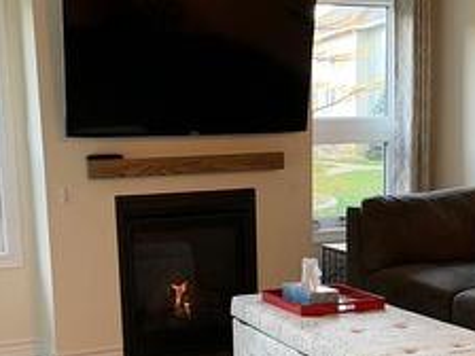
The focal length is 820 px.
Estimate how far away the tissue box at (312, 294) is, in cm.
338.5
